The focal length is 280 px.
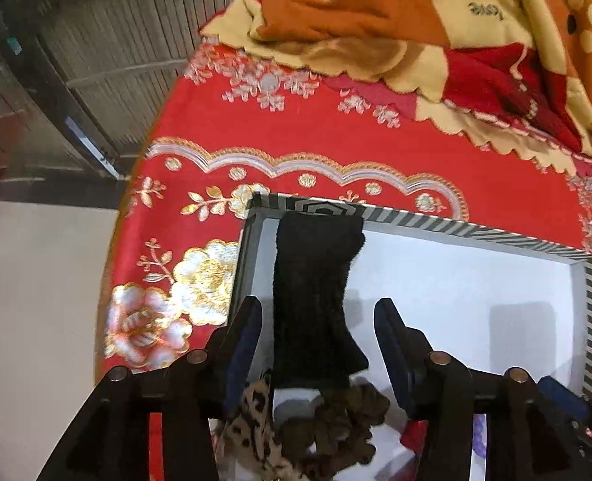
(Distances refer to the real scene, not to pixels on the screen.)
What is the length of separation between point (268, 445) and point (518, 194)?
11.83 inches

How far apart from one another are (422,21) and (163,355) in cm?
39.0

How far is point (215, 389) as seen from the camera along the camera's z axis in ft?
0.230

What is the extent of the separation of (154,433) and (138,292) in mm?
100

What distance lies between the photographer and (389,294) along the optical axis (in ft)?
0.575

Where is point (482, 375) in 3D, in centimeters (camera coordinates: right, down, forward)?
(5.8, 4.3, 6.6)

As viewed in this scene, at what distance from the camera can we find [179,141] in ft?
0.647

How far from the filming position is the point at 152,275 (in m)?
0.168

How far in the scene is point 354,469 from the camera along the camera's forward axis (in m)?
0.140

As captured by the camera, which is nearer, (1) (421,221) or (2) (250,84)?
(1) (421,221)

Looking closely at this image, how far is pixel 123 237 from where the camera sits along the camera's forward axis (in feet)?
0.548

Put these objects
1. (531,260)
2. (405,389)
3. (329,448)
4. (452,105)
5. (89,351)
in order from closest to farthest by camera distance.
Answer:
(405,389) < (329,448) < (531,260) < (452,105) < (89,351)

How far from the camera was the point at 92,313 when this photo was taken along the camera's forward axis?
36.08 inches

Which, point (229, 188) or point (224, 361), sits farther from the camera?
point (229, 188)

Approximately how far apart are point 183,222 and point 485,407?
196 mm

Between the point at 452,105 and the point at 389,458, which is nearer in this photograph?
the point at 389,458

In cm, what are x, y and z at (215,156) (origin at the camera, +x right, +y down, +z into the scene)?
(-6.3, -6.4, 20.3)

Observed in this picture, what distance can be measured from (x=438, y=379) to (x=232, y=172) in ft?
0.608

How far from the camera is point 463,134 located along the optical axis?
0.223 metres

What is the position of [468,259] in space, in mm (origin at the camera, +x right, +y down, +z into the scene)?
(132, 15, 183)

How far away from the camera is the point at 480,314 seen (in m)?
0.172

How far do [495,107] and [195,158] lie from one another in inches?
12.30

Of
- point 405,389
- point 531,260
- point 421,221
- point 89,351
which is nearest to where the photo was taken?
point 405,389
